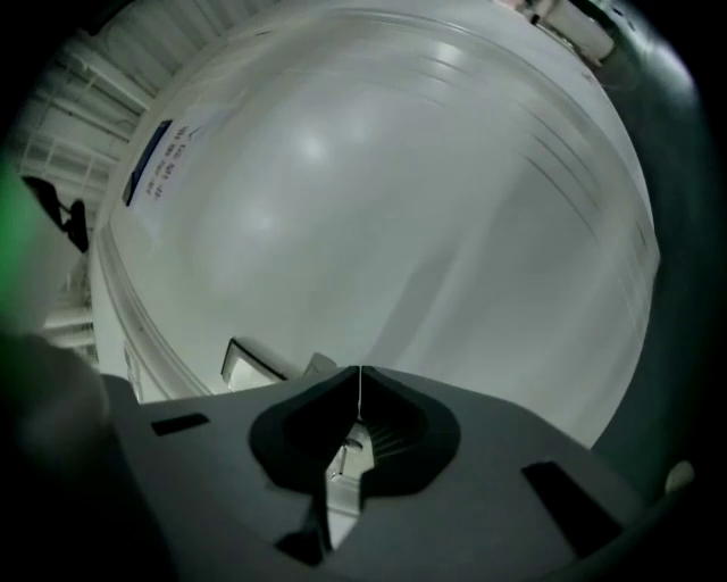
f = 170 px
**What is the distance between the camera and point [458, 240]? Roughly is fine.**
0.17 m.

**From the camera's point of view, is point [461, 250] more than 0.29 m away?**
No.

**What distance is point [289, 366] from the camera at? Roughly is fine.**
0.19 m.

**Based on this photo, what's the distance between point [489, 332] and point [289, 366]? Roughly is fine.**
0.24 m.

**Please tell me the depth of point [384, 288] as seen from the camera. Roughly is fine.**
0.18 m.

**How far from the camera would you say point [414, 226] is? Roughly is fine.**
0.18 m.

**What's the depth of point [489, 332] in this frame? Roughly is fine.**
0.17 m.

